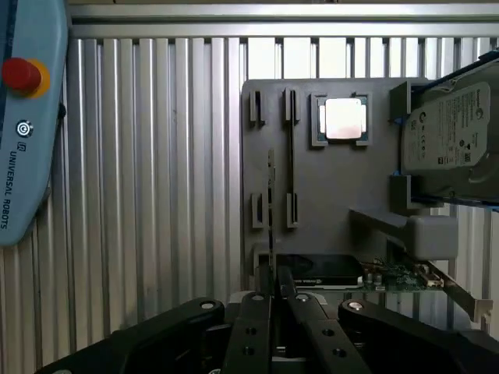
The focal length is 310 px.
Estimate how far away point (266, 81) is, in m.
0.336
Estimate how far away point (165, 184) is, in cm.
34.5
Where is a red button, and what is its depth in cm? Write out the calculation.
Position in the image: (21, 75)
Edge pixels: (16, 89), (26, 61)
Size in the image = sqrt((26 - 16)^2 + (89 - 61)^2) = 30 px
Real size: about 2.8 cm
Distance = focal length * real size / size in the image = 310 * 2.8 / 30 = 28.9 cm
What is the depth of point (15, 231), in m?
0.313
